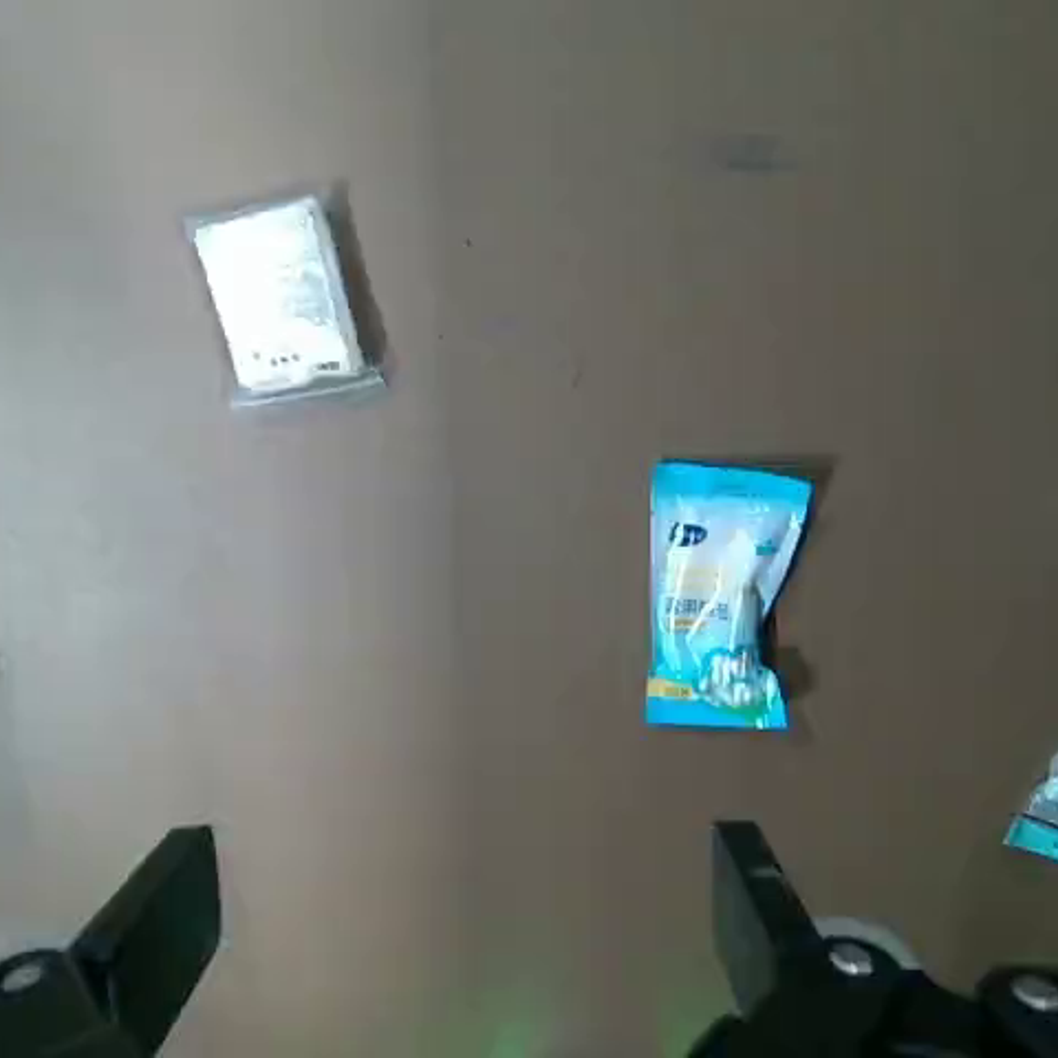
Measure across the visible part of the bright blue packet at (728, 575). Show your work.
Actual span ≈ 17.3 cm
Edges: (723, 729), (733, 464)
Span in pixels = √((733 - 723)² + (729 - 464)²) = 265 px
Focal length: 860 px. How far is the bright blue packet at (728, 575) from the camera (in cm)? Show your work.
Depth = focal length × actual span / span in pixels = 860 × 17.3 / 265 = 56.1 cm
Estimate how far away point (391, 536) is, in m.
0.55
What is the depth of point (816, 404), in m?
0.51
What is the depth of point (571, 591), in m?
0.55
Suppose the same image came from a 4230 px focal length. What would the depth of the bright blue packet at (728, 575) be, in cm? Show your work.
Depth = focal length × actual span / span in pixels = 4230 × 17.3 / 265 = 276.1 cm
